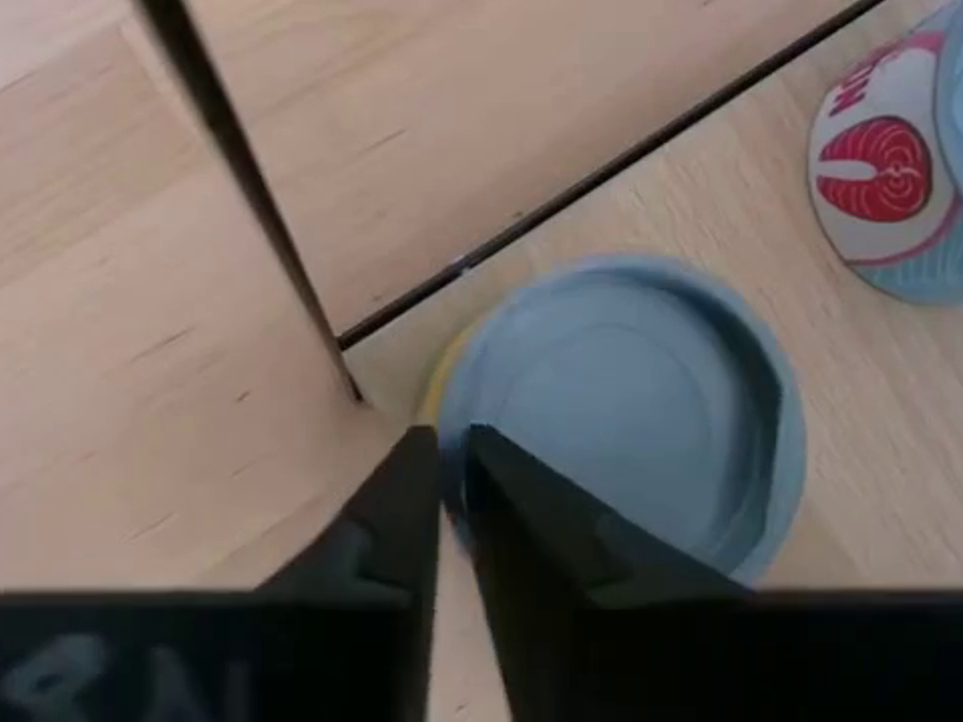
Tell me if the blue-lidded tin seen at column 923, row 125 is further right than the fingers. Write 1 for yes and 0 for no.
1

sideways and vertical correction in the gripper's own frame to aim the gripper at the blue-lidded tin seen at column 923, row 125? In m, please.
0.089 meters to the right / 0.055 meters up

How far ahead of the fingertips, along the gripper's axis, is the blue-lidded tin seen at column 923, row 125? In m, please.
about 0.031 meters

